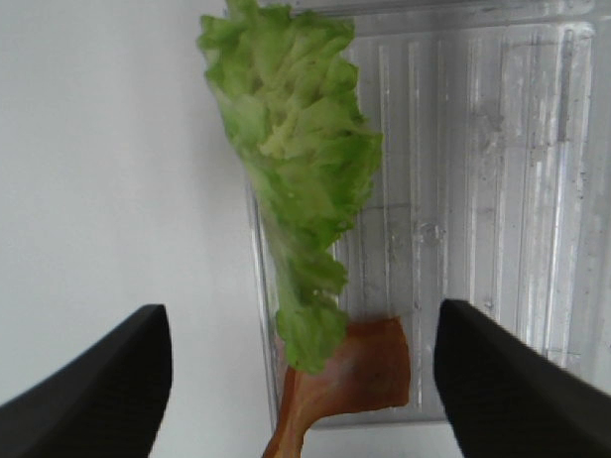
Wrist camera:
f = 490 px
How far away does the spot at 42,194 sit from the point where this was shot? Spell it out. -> eight inches
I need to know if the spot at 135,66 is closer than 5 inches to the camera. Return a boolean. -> false
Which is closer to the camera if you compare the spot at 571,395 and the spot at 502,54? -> the spot at 571,395
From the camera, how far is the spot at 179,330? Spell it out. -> nine inches
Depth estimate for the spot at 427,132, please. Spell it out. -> seven inches
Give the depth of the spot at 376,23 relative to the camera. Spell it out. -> seven inches
